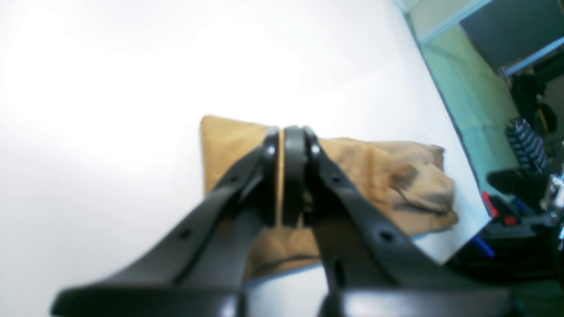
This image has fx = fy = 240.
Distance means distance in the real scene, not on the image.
The distance from pixel (166, 90) to pixel (275, 303) is 0.185 meters.
The distance from pixel (73, 19) to pixel (104, 229) is 0.147 meters.
The distance from pixel (282, 290) to pixel (131, 179) is 0.137 meters.
The camera depth at pixel (184, 238) is 0.061 meters.
